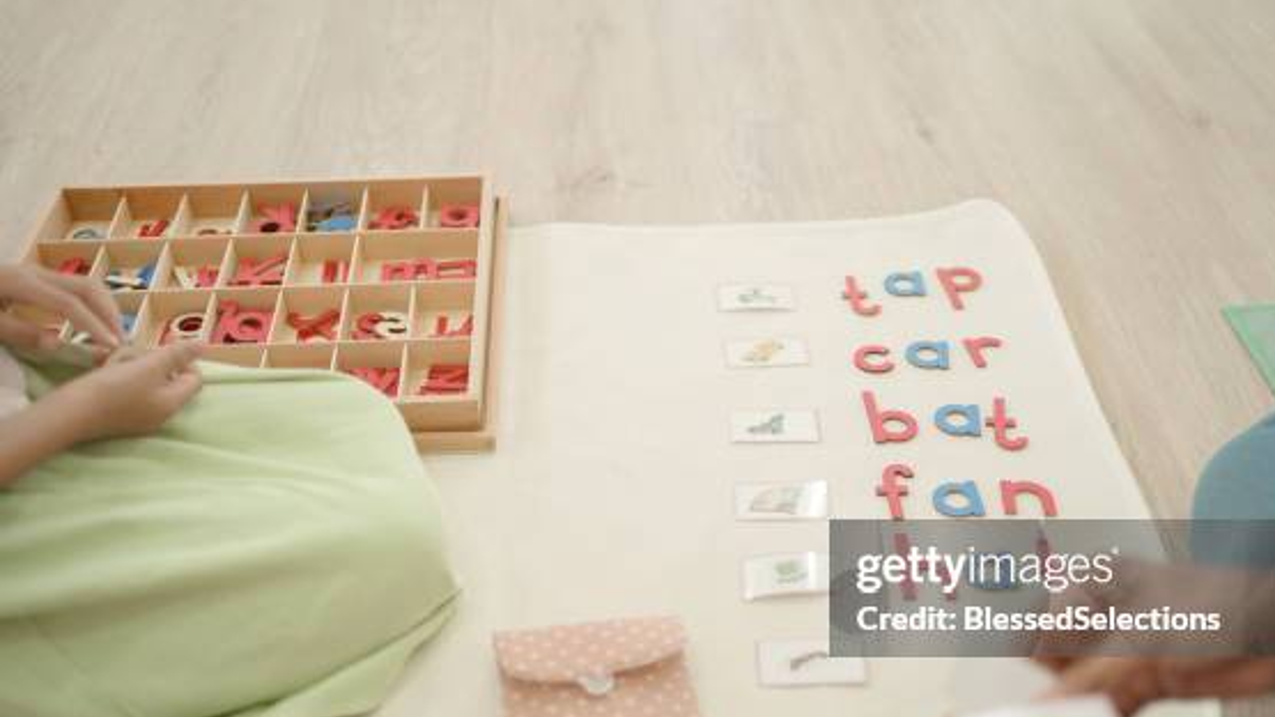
When you look at this picture and think about how far things are from the camera, which would you say is nearer, the wooden compartment divider at (306, 281) or the pouch flap at (586, 651)?
(A) the pouch flap
(B) the wooden compartment divider
(A)
Which is physically bigger? the wooden compartment divider at (306, 281) or the pouch flap at (586, 651)
(A) the pouch flap
(B) the wooden compartment divider
(B)
